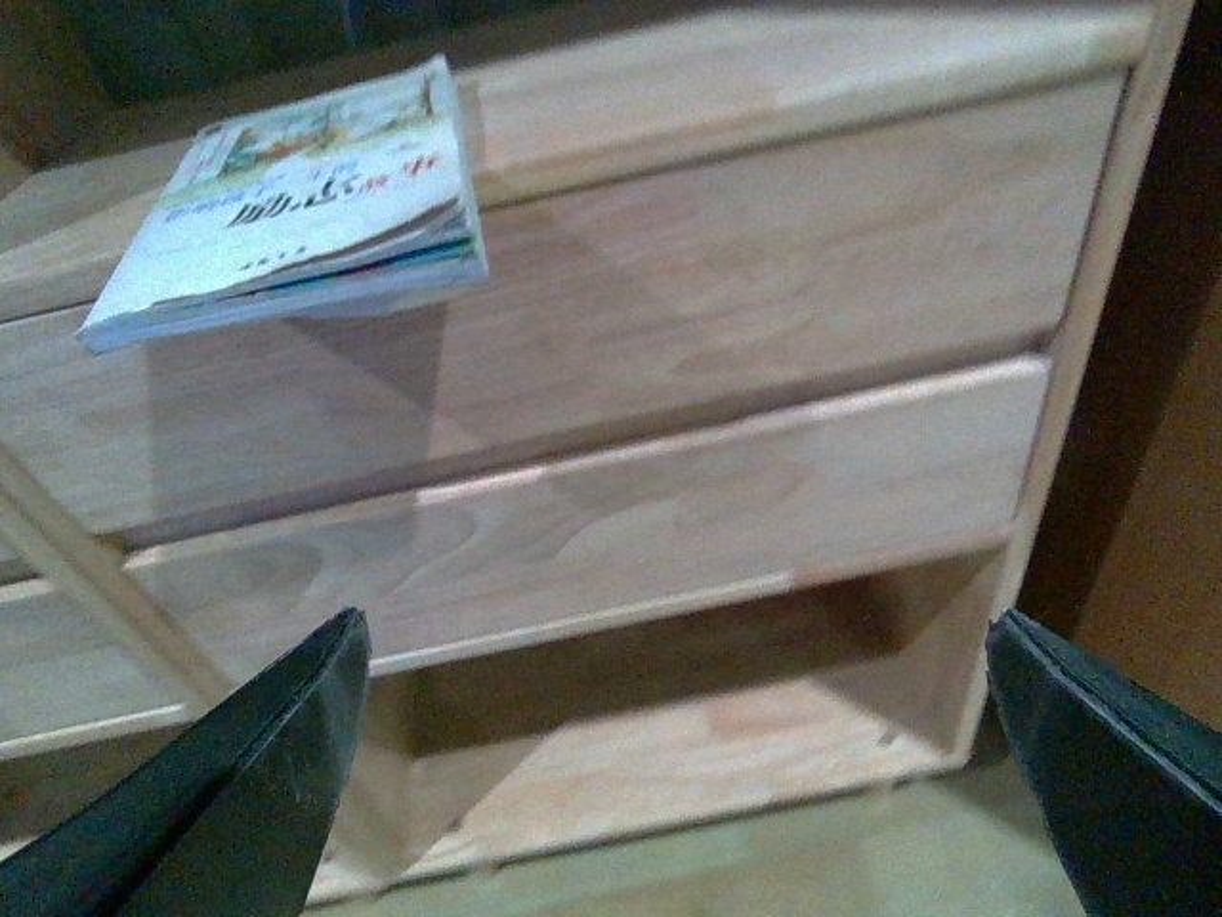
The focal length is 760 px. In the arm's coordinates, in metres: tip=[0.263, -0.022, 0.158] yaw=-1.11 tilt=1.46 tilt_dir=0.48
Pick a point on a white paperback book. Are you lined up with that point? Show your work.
White paperback book: at (325, 205)
Going straight down, the gripper lands at: (689, 729)
Error right in the picture ≈ -0.125 m
Error up in the picture ≈ 0.241 m
Picture right, in the arm's axes = (cos(yaw), sin(yaw)) = (cos(-1.11), sin(-1.11)) = (0.445, -0.896)
Picture up, in the arm's axes = (-sin(yaw), cos(yaw)) = (0.896, 0.445)
Move = error right · picture right + error up · picture up = -0.125 · (0.445, -0.896) + 0.241 · (0.896, 0.445) = (0.160, 0.219) m
Goal = tip + move = (0.263, -0.022) + (0.160, 0.219) = (0.423, 0.197) m
Distance to move = √(0.160² + 0.219²) = 0.271 m
Lined up (within 0.02 m)? 0.271 ≥ 0.02, so no
